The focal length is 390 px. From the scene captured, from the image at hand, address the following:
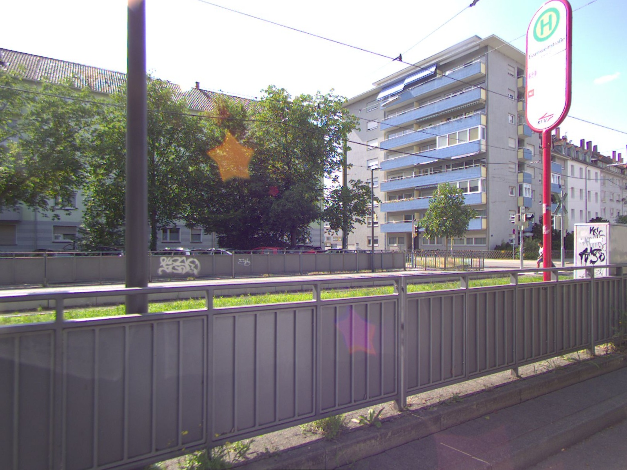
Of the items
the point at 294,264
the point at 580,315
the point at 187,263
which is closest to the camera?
the point at 580,315

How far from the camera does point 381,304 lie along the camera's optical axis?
8.90m

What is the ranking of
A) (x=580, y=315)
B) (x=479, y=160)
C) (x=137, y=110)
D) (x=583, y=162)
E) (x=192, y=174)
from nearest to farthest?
(x=137, y=110) → (x=580, y=315) → (x=192, y=174) → (x=479, y=160) → (x=583, y=162)

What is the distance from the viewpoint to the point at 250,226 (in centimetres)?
2915

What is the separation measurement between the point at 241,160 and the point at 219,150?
1791 mm

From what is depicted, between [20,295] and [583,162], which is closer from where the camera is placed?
[20,295]

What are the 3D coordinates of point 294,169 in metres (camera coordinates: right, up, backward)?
(-1.34, 4.47, -27.61)

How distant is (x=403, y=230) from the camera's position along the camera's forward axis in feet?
168

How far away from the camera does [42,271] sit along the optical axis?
434 inches

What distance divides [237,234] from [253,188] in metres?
3.98

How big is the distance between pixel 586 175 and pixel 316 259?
6576 cm

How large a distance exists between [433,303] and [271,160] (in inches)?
927

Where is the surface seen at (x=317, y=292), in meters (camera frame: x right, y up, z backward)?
(0.09, -1.54, -10.69)

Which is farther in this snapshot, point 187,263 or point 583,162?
point 583,162

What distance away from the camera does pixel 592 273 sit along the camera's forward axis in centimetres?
465

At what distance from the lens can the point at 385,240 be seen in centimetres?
5375

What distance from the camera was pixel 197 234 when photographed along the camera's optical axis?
38.8 m

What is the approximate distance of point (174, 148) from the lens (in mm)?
23308

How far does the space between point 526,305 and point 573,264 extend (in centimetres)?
179

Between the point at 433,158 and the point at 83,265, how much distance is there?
136 feet

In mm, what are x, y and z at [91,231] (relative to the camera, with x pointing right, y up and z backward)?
(-13305, 219, -22983)

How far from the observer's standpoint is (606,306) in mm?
4616

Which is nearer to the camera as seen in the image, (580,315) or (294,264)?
(580,315)
